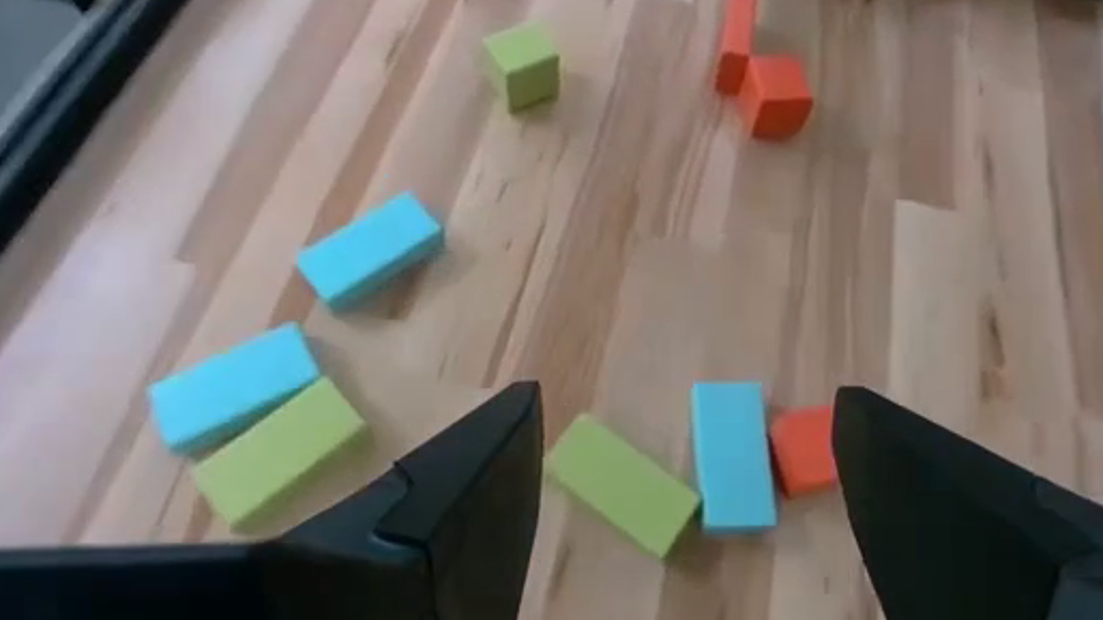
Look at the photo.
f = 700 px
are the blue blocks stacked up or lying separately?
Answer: They're lying separately on the wood surface, not stacked.
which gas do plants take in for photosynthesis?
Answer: Carbon dioxide
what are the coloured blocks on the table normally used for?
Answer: They're normally used for stacking and building, usually as toys.
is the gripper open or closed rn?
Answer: Open, jaws apart
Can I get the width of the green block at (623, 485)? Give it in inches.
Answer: about 1.2 inches
